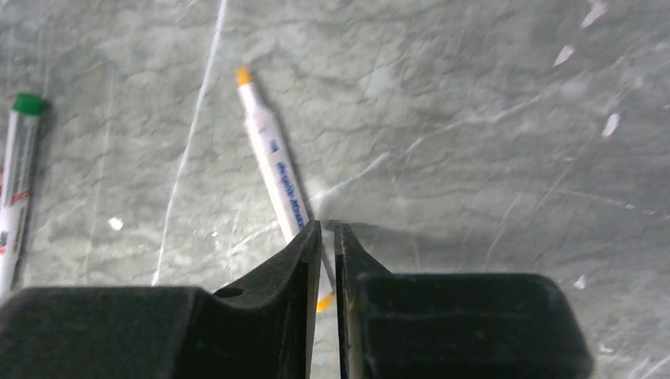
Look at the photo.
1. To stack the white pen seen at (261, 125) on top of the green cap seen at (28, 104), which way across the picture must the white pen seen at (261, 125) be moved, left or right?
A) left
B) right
A) left
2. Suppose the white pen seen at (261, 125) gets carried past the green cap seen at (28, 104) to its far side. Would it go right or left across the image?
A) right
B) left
B) left
